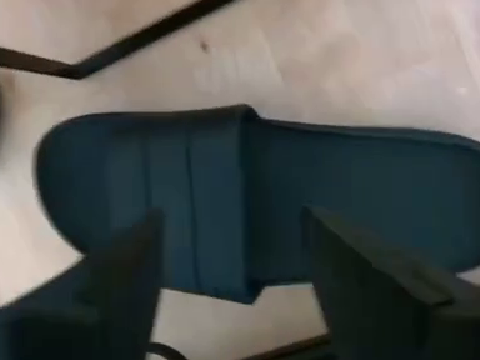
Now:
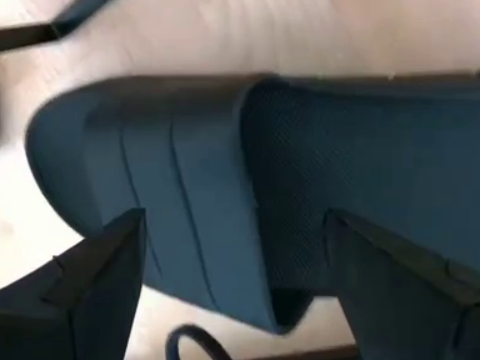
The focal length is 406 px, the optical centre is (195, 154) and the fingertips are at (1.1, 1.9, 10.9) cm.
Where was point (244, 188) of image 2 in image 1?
[242, 190]
